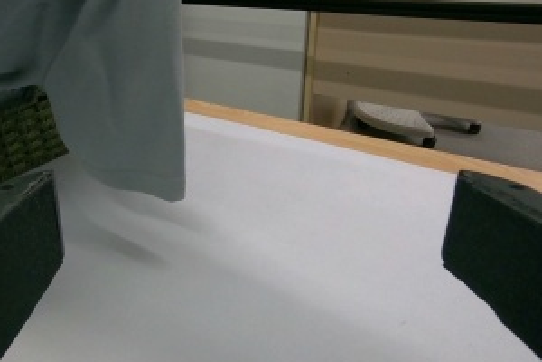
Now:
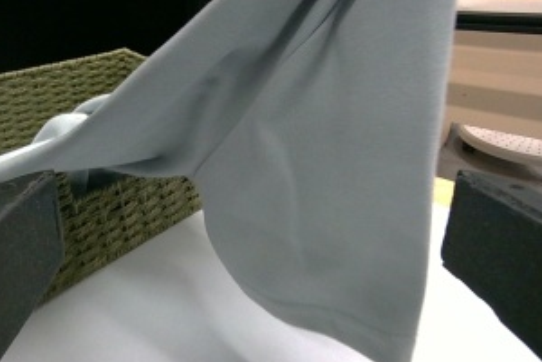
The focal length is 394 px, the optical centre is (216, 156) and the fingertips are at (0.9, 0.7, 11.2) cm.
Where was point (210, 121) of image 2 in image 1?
[48, 36]
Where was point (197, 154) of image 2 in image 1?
[43, 63]
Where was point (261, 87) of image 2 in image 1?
[79, 12]
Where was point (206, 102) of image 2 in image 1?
[43, 20]
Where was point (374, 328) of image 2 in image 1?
[161, 176]
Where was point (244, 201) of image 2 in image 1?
[77, 93]
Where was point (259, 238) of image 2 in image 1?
[90, 119]
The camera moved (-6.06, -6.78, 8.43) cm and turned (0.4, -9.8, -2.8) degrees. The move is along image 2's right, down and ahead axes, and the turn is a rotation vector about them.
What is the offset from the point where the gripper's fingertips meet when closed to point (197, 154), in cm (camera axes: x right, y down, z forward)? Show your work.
Match in image 1: (43, 63)
Lens distortion: small
With the camera's turn undone = (43, 63) rotated by (-0.4, 9.8, 2.8) degrees = (123, 65)
Disparity in y = 65 − 154 = -89 px
Pixels from centre = 65 − 156 = -91 px
Depth = (focal length × move down − pixels from centre × move ahead) / disparity = (394 × (-6.78) − (-91) × 8.43) / (-89) = (-2671.32 − (-767.13)) / (-89) = -1904.19 / (-89) = 21.4 cm
Right of the camera = (x − centre x) × depth / focal length = (197 − 216) × 21.4 / 394 = -1.0 cm
Down from the camera = (y − centre y) × depth / focal length = (154 − 156) × 21.4 / 394 = -0.1 cm
From the fingertips = (right, down, depth) − fingertips = (-1.0, -0.1, 21.4) − (0.9, 0.7, 11.2) = (-1.9, -0.8, 10.2) cm
Is that point where the fingertips would close? no
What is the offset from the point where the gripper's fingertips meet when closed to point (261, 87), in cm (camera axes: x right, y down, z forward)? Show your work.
Match in image 1: (79, 12)
Lens distortion: small
With the camera's turn undone = (79, 12) rotated by (-0.4, 9.8, 2.8) degrees = (158, 16)
Disparity in x = 158 − 261 = -103 px
Pixels from centre = 158 − 216 = -58 px
Depth = (focal length × move right − pixels from centre × move ahead) / disparity = (394 × (-6.06) − (-58) × 8.43) / (-103) = (-2387.64 − (-488.94)) / (-103) = -1898.7 / (-103) = 18.4 cm
Right of the camera = (x − centre x) × depth / focal length = (261 − 216) × 18.4 / 394 = 2.1 cm
Down from the camera = (y − centre y) × depth / focal length = (87 − 156) × 18.4 / 394 = -3.2 cm
From the fingertips = (right, down, depth) − fingertips = (2.1, -3.2, 18.4) − (0.9, 0.7, 11.2) = (1.2, -3.9, 7.2) cm
Is that point where the fingertips would close? no
